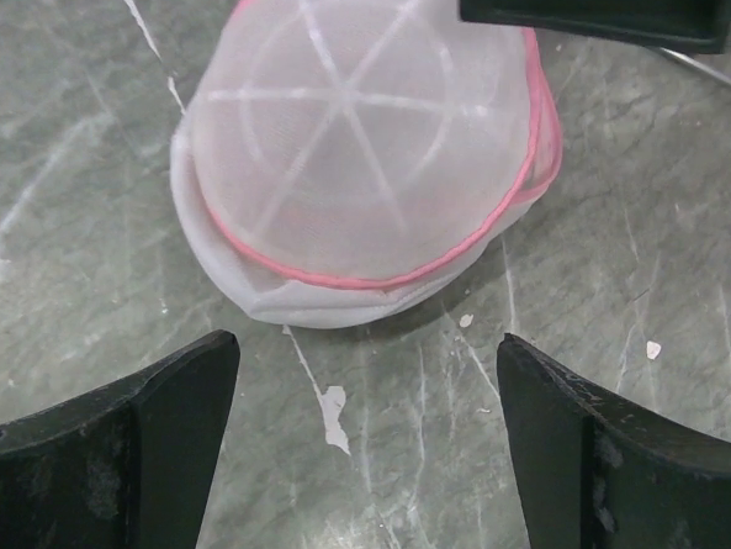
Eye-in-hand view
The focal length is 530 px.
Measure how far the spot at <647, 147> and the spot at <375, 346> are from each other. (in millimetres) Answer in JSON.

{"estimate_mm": 197}

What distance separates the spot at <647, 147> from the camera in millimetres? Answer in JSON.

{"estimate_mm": 304}

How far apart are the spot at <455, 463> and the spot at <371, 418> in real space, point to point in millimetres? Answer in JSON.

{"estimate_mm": 48}

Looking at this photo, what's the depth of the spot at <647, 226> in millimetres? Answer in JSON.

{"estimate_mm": 295}

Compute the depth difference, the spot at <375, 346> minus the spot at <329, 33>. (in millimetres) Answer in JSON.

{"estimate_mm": 41}

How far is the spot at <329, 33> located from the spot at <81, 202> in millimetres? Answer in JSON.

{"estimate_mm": 147}

